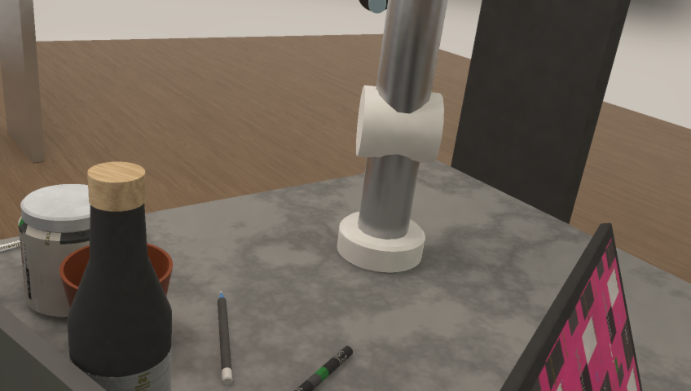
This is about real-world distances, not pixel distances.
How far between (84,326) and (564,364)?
10.41 inches

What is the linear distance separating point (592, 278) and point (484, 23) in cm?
124.5

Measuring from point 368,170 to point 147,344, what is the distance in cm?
40.4

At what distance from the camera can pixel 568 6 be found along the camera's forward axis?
1.378m

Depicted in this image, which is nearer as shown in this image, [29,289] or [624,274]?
[29,289]

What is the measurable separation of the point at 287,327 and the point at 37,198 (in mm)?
259

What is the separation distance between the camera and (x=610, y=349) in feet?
1.414

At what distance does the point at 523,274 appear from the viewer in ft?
2.597

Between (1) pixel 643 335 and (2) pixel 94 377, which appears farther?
(1) pixel 643 335

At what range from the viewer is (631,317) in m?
0.730

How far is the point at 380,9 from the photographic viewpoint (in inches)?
44.18

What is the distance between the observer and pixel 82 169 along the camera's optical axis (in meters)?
2.682

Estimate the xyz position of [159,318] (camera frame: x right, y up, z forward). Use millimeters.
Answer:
(-110, -72, 389)

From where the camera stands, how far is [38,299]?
0.602m

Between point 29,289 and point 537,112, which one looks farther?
point 537,112

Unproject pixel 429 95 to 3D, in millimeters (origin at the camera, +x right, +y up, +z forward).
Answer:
(90, 107, 706)

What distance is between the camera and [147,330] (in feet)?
1.250
